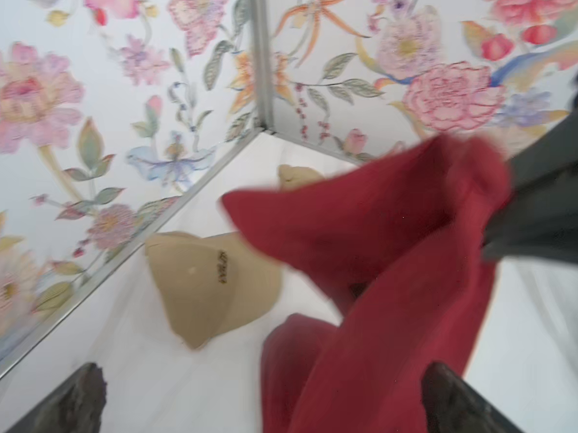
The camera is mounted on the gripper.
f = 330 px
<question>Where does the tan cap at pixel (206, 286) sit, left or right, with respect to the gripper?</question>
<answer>Left</answer>
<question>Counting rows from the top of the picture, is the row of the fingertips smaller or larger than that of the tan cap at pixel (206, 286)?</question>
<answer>Larger</answer>
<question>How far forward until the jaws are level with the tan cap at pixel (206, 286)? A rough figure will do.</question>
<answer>305 mm</answer>
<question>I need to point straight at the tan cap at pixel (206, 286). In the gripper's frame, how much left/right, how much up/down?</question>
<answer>Left by 85 mm and down by 232 mm</answer>
